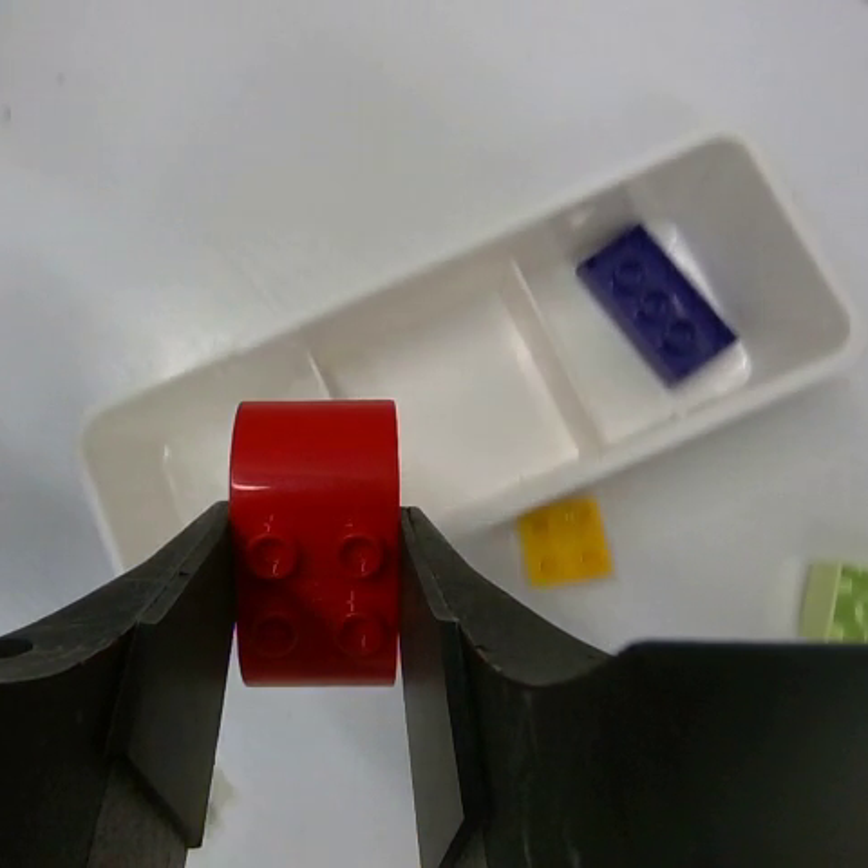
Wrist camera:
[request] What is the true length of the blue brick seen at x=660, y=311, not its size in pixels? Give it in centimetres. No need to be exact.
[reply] 6
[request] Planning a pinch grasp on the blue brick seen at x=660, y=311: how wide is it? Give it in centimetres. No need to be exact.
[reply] 3
